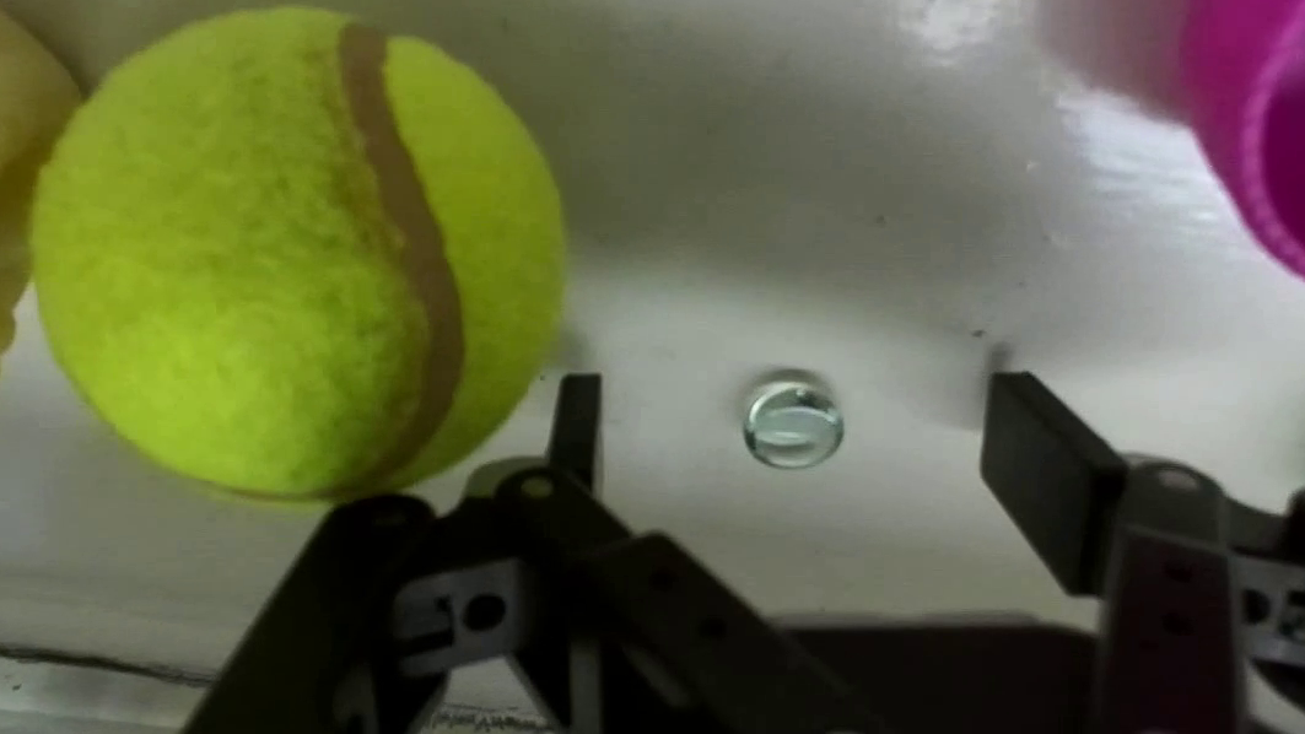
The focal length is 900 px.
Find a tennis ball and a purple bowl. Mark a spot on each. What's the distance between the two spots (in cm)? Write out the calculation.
Tennis ball: at (297, 257), depth ~ 9.2 cm
Purple bowl: at (1236, 58), depth ~ 10.5 cm
Offset across the image ~ 10.7 cm
Depth offset = 10.5 - 9.2 = 1.3 cm
Straight-line distance = sqrt(offset across the image**2 + depth offset**2) = sqrt(10.7**2 + 1.3**2) = 10.8 cm
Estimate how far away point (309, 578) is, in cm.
10.1
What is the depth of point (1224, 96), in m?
0.107
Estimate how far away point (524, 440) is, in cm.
18.1
